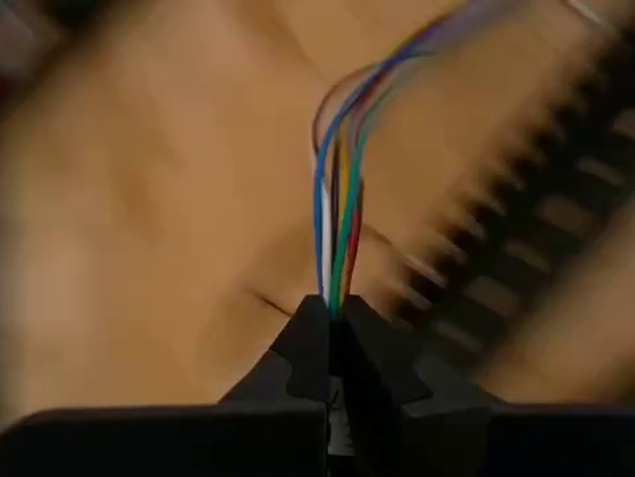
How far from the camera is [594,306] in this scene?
187 mm

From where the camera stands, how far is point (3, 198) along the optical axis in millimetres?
485

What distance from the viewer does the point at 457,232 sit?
225 millimetres

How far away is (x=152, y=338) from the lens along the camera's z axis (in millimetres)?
307

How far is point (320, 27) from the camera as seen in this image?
31.4 cm

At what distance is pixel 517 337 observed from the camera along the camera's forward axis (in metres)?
0.198

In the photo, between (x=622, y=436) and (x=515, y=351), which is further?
(x=515, y=351)

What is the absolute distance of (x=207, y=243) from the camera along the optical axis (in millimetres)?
307

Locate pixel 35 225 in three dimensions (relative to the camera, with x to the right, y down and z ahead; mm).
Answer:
(-297, -13, 432)

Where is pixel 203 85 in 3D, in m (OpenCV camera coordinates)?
(-0.098, -0.131, 0.361)

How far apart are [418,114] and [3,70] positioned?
1.656 feet

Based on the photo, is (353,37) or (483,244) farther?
(353,37)

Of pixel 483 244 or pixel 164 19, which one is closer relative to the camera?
pixel 483 244

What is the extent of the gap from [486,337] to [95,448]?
199 mm

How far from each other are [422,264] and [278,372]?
0.574ft

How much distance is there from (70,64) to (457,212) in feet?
1.617

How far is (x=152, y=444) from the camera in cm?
3.4

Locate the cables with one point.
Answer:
[335, 211]
